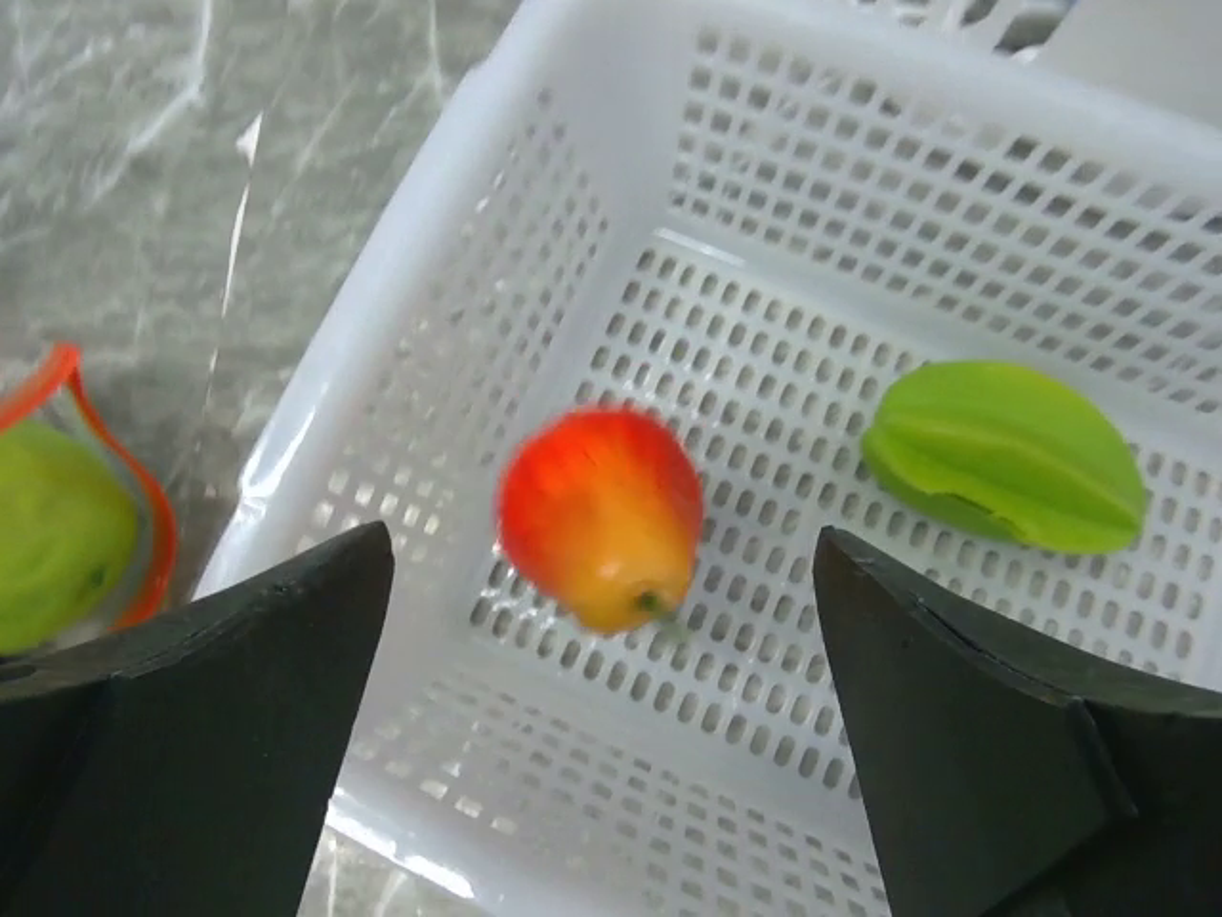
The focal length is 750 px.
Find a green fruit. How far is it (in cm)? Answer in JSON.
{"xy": [990, 447], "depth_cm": 24.1}
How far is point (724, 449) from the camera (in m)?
0.298
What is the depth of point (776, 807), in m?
0.266
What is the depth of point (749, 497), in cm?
29.5
